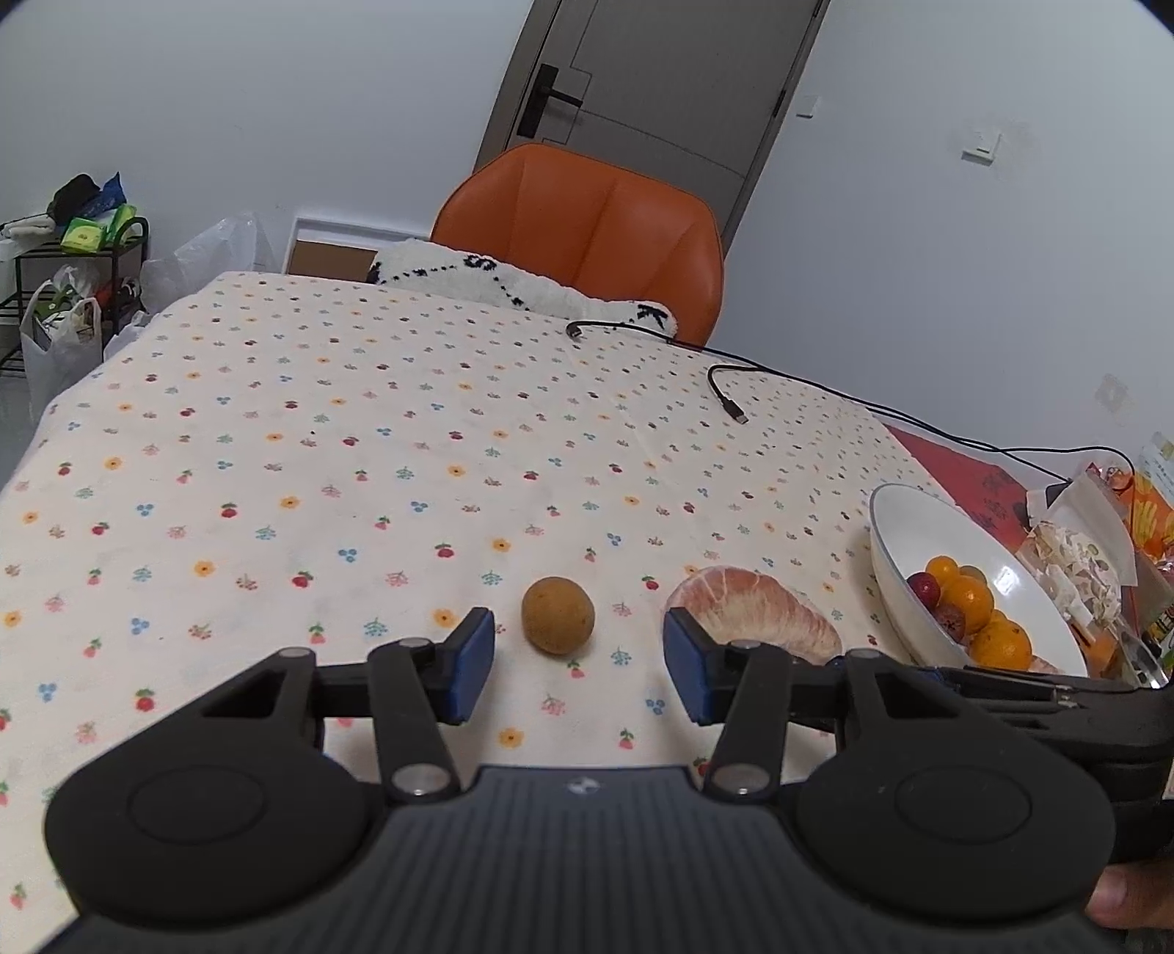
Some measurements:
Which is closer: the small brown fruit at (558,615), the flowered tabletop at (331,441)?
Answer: the small brown fruit
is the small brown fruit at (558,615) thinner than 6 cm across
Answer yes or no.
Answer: yes
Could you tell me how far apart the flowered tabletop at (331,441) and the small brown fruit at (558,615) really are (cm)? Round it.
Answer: 14 cm
